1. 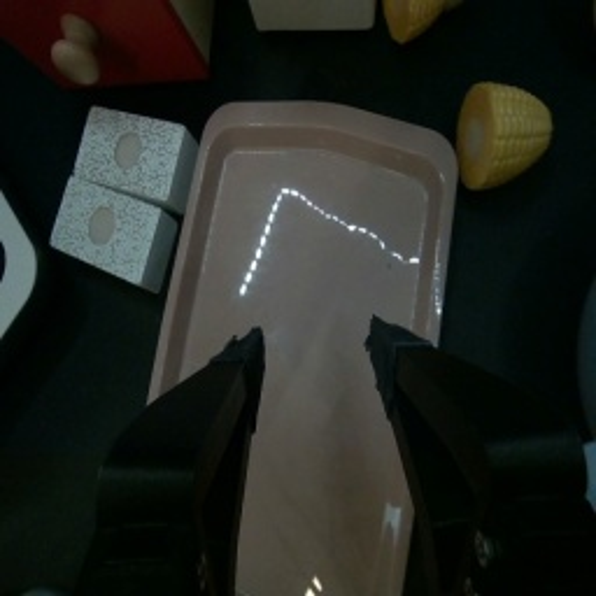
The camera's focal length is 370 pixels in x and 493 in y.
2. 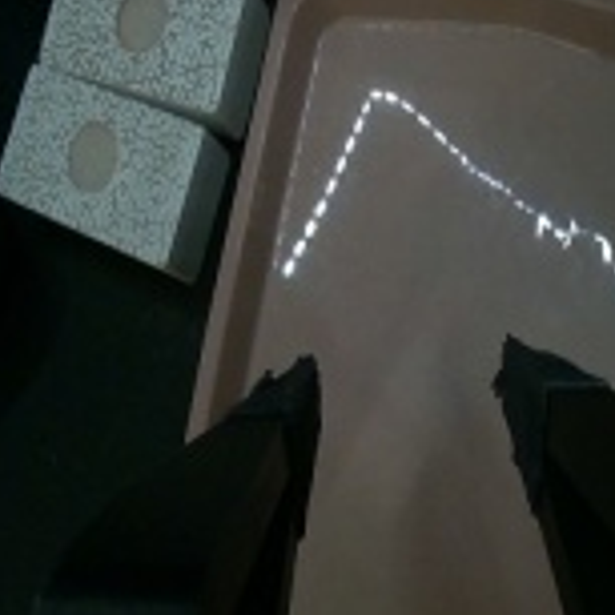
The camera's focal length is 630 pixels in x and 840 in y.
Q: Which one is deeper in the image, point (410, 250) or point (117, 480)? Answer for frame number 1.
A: point (410, 250)
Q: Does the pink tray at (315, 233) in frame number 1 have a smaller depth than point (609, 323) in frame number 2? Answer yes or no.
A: No
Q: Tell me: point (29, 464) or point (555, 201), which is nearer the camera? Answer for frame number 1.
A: point (555, 201)
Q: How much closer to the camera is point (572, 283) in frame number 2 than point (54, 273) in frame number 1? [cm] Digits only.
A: 7.6
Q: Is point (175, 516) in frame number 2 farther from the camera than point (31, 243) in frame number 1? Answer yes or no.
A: No
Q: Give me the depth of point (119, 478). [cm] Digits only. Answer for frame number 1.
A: 7.0
